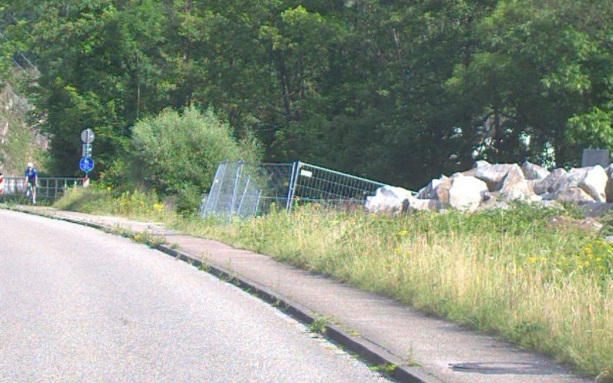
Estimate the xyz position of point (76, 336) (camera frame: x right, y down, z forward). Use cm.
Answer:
(-225, 142, 2388)

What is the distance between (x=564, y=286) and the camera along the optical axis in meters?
22.9

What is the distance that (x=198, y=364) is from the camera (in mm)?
20453

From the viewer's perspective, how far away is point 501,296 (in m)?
23.7

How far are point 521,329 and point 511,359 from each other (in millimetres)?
2472

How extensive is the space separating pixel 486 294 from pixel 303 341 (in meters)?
2.92

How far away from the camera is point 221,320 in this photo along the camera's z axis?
26486 mm

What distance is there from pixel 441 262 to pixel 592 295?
348 inches

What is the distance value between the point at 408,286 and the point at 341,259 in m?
6.46

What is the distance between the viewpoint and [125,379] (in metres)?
18.9

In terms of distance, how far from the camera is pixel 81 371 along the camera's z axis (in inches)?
774

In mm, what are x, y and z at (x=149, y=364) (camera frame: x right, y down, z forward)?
(-1321, 1439, 20548)

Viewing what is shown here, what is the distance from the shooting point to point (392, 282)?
104ft

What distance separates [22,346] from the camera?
22.4m

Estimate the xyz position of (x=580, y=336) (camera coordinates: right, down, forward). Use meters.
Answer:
(2.24, 1.18, 20.18)

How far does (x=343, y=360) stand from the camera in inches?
830
